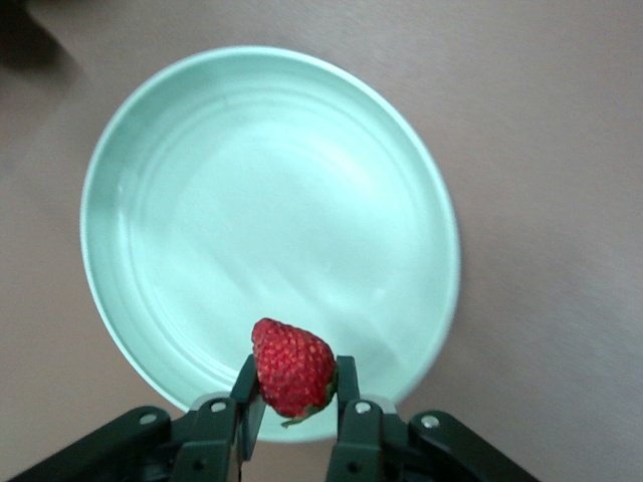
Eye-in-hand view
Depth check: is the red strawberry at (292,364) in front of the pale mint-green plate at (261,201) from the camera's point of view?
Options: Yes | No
Yes
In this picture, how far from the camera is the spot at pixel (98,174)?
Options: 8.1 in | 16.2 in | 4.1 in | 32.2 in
8.1 in
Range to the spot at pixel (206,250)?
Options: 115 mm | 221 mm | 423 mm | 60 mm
221 mm
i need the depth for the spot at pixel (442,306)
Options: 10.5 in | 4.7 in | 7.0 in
7.0 in
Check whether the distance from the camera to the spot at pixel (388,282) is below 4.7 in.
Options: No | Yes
No
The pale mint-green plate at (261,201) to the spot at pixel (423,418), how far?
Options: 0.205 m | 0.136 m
0.136 m
